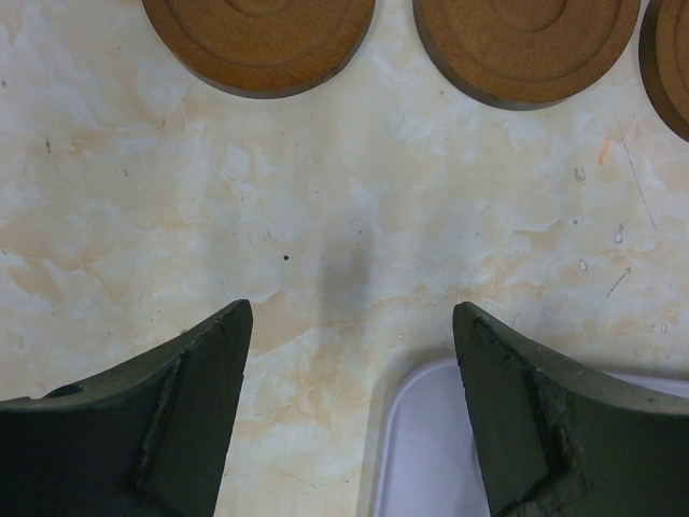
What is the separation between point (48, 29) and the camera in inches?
7.78

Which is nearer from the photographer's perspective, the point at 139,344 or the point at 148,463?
the point at 148,463

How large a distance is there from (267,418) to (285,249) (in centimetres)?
8.7

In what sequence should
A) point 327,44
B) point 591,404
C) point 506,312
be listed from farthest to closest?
point 506,312
point 327,44
point 591,404

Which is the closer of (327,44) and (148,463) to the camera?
(148,463)

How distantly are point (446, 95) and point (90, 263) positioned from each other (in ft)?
0.639

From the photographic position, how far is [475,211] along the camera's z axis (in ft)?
0.701

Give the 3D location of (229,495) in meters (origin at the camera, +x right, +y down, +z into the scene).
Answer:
(-0.062, 0.123, 0.216)

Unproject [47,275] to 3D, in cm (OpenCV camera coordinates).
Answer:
(-14.8, 0.8, 20.4)

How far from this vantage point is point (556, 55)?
20.2 centimetres

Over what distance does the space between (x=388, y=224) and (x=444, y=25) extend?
0.321 ft

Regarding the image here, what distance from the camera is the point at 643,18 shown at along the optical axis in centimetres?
21.1

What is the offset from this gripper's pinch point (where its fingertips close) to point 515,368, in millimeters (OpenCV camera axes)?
(35, 5, -58)

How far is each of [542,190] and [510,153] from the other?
0.082 ft

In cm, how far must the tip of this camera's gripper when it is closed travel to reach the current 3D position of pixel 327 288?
6.4

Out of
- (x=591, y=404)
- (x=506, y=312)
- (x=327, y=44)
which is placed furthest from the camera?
(x=506, y=312)

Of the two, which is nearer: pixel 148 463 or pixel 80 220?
pixel 148 463

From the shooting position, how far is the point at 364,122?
0.208m

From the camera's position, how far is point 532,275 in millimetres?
217

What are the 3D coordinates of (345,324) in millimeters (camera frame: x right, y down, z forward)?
(-2, 33, 214)

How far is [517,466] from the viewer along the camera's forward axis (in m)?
0.092

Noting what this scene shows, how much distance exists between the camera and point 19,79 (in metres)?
0.198

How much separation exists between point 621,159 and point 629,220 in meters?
0.032

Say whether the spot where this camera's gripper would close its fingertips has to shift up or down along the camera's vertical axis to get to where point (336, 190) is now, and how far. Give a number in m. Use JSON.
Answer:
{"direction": "up", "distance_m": 0.053}

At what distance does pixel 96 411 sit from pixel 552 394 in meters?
0.075

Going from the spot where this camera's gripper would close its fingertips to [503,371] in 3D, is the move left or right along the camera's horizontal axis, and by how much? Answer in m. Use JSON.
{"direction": "right", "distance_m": 0.036}

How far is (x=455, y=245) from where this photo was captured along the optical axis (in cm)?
21.4
